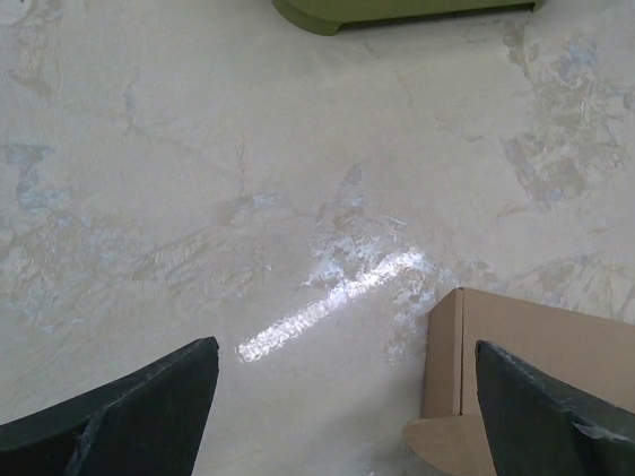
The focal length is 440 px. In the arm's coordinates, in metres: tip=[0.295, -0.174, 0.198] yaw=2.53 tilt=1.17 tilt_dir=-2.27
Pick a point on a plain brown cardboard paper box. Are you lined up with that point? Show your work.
Plain brown cardboard paper box: at (614, 361)
Going straight down, the gripper lands at: (302, 388)
Error right in the image: about 0.221 m
Error up in the image: about 0.018 m
Image right, in the arm's axes = (cos(yaw), sin(yaw)) = (cos(2.53), sin(2.53)) = (-0.819, 0.574)
Image up, in the arm's axes = (-sin(yaw), cos(yaw)) = (-0.574, -0.819)
Move = error right * image right + error up * image up = 0.221 * (-0.819, 0.574) + 0.018 * (-0.574, -0.819) = (-0.191, 0.112) m
New position = tip + move = (0.295, -0.174) + (-0.191, 0.112) = (0.104, -0.062) m
Length of the move = sqrt((-0.191)^2 + 0.112^2) = 0.221 m
Lined up (within 0.02 m)? 0.221 >= 0.02, so no
